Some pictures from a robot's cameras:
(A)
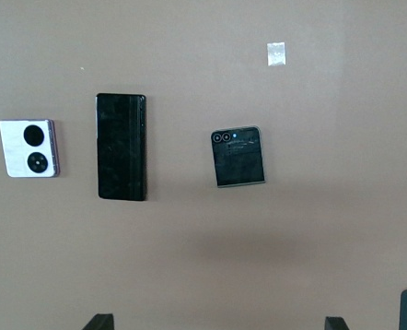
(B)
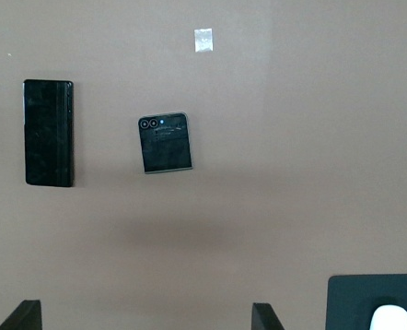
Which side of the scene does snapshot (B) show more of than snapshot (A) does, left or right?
right
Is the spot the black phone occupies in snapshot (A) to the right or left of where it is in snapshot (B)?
right
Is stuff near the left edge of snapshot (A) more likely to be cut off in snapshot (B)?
yes
